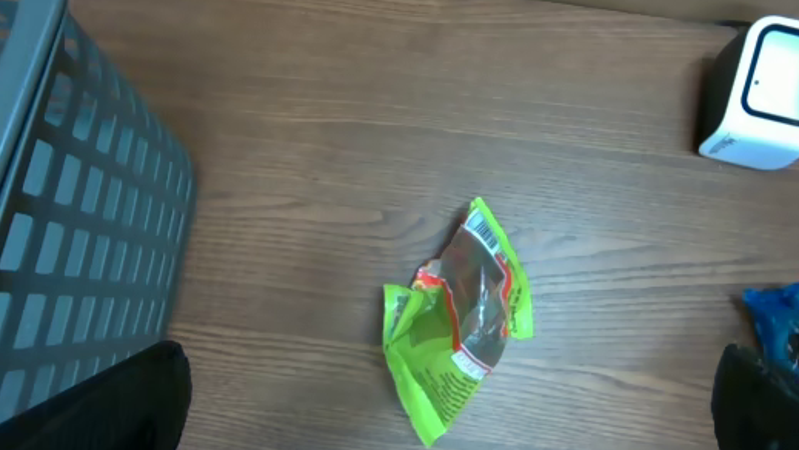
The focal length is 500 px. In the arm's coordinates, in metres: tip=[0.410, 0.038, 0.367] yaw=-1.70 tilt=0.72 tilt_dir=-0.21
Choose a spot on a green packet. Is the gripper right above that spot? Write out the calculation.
Green packet: at (454, 315)
Spot straight below the gripper: (414, 339)
Gap right in the picture ≈ 0.032 m
Gap up in the picture ≈ 0.019 m
Picture right, in the arm's axes = (cos(yaw), sin(yaw)) = (cos(-1.70), sin(-1.70)) = (-0.129, -0.992)
Picture up, in the arm's axes = (-sin(yaw), cos(yaw)) = (0.992, -0.129)
Move = gap right × picture right + gap up × picture up = 0.032 × (-0.129, -0.992) + 0.019 × (0.992, -0.129) = (0.015, -0.034) m
New position = tip + move = (0.410, 0.038) + (0.015, -0.034) = (0.425, 0.004) m
Distance to move = √(0.015² + (-0.034)²) = 0.037 m
Lined up (within 0.02 m)? 0.037 ≥ 0.02, so no
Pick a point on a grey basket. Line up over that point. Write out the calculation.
Grey basket: at (71, 171)
Spot straight below the gripper: (414, 339)
Gap right in the picture ≈ -0.195 m
Gap up in the picture ≈ 0.089 m
Picture right, in the arm's axes = (cos(yaw), sin(yaw)) = (cos(-1.70), sin(-1.70)) = (-0.129, -0.992)
Picture up, in the arm's axes = (-sin(yaw), cos(yaw)) = (0.992, -0.129)
Move = gap right × picture right + gap up × picture up = -0.195 × (-0.129, -0.992) + 0.089 × (0.992, -0.129) = (0.113, 0.182) m
New position = tip + move = (0.410, 0.038) + (0.113, 0.182) = (0.523, 0.220) m
Distance to move = √(0.113² + 0.182²) = 0.214 m
Lined up to begin with (within 0.02 m)? 0.214 ≥ 0.02, so no
